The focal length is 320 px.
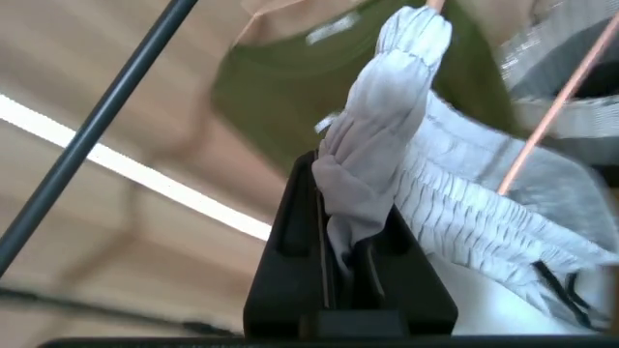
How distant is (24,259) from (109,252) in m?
0.103

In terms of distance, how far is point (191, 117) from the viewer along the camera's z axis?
515 mm

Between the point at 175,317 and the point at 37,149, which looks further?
the point at 175,317

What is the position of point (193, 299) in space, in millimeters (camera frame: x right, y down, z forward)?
(-226, 255, 643)

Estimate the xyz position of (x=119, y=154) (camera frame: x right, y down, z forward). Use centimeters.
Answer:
(-27.9, -3.1, 47.5)

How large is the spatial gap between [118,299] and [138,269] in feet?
0.207

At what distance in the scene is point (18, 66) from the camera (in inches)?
15.20

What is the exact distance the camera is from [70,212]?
456mm

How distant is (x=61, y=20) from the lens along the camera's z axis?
15.51 inches

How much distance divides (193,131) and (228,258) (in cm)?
28.3

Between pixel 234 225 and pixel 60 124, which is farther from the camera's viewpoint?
pixel 234 225

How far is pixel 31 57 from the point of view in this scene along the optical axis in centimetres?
39.0

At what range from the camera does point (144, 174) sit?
507 millimetres

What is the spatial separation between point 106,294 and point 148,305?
0.081 m

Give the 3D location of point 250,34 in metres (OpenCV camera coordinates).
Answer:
(-0.091, -0.232, 0.521)

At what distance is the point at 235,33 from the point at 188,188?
0.908 feet

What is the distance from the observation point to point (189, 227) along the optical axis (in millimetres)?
577

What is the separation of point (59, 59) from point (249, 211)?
393mm

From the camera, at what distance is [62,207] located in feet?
1.470

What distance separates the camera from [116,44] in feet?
1.423

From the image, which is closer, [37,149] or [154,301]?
[37,149]
